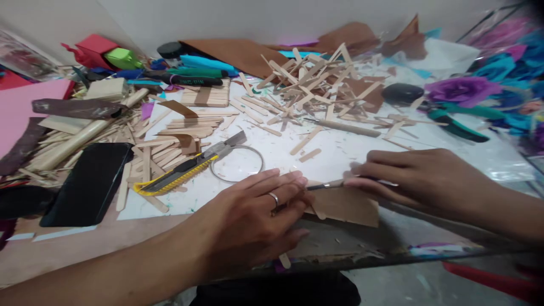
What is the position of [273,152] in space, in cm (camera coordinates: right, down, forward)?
(1.2, -0.7, 22.4)

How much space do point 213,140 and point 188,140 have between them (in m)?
0.039

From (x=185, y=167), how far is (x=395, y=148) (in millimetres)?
330

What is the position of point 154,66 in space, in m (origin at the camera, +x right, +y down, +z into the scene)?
(-0.273, -0.290, 0.331)

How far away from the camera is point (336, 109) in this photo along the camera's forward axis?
0.266m

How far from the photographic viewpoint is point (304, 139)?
9.14 inches

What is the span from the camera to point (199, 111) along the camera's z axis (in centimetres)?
26.6

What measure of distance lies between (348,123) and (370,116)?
5.1cm

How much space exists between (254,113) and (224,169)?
151 mm

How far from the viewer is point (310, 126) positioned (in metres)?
0.248

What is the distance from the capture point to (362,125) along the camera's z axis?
0.244 meters

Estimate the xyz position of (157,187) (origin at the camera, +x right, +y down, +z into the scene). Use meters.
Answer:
(-0.155, 0.061, 0.192)

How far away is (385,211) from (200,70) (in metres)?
0.466

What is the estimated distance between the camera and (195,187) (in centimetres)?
20.1

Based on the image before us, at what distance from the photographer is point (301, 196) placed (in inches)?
6.65

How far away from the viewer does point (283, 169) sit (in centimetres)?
21.0

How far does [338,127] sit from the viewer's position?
0.767 ft

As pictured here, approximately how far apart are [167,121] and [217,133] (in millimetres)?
100
